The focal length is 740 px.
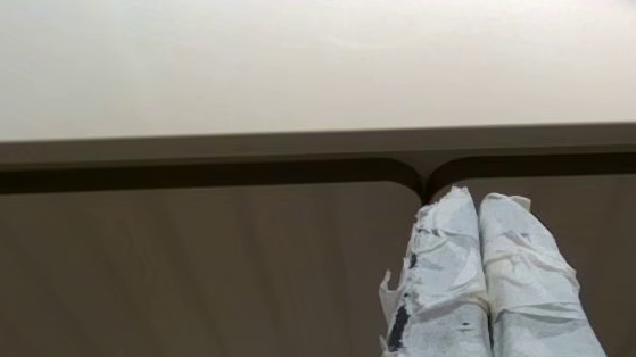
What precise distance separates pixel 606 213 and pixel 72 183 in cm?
28.9

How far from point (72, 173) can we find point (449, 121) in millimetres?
196

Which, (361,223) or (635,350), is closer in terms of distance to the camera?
(361,223)

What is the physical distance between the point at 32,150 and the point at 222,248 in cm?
11.2

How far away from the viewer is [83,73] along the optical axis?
1.343ft

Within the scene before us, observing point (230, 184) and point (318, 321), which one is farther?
point (318, 321)

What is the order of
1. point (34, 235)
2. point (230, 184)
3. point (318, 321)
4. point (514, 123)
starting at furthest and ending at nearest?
point (318, 321) > point (34, 235) > point (230, 184) > point (514, 123)

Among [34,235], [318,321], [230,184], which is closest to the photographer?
[230,184]

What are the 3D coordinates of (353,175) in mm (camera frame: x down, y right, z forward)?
(-1, 19, 387)

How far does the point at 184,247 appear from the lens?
1.437ft

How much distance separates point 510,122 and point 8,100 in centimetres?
25.2

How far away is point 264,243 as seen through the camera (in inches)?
17.04

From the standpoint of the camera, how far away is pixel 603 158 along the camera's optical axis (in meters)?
0.375

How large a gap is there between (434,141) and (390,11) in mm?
93

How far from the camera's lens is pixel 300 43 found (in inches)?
16.06

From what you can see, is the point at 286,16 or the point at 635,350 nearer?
the point at 286,16

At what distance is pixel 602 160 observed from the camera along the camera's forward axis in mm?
375

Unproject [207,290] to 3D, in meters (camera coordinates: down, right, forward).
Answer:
(0.072, -0.068, 0.474)

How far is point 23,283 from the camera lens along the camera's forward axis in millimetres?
476

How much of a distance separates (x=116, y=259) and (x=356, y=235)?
0.469 ft

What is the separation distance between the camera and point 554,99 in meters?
0.363

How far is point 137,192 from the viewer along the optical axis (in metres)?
0.401

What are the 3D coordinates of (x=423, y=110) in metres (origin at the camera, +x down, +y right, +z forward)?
(-0.033, 0.053, 0.367)
